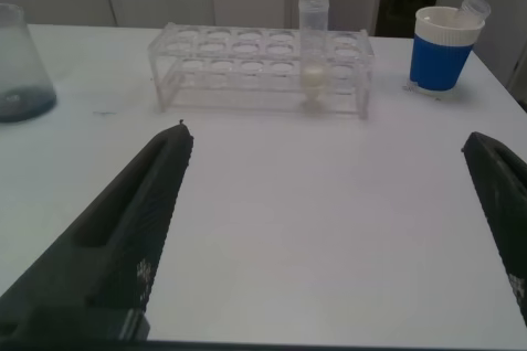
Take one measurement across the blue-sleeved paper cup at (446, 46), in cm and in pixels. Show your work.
Actual size: about 10.3 cm
Opposite edges: (441, 91), (451, 8)
Apparent size = sqrt((451 - 441)^2 + (91 - 8)^2) = 84 px
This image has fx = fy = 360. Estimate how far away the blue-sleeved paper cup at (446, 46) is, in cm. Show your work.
Depth = focal length * actual size / apparent size = 360 * 10.3 / 84 = 44.1 cm
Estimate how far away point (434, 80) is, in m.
0.442
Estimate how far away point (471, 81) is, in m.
0.490
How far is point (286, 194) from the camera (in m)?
0.318
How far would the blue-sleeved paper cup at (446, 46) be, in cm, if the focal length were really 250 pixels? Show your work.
Depth = focal length * actual size / apparent size = 250 * 10.3 / 84 = 30.7 cm
